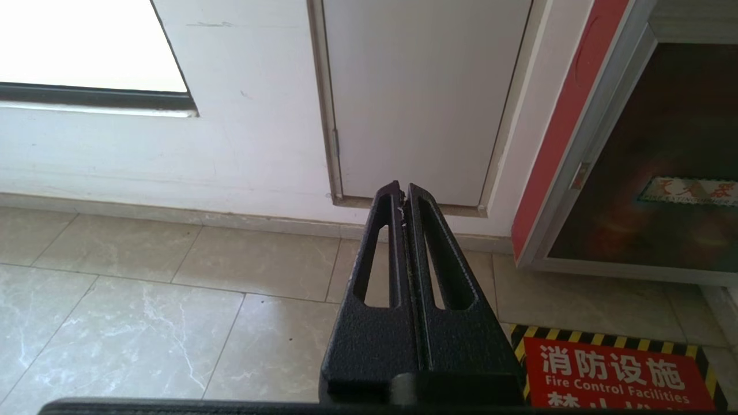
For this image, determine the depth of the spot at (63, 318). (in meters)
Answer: 1.32
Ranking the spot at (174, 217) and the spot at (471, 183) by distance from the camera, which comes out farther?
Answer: spot at (174, 217)
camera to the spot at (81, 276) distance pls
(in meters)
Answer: 1.44
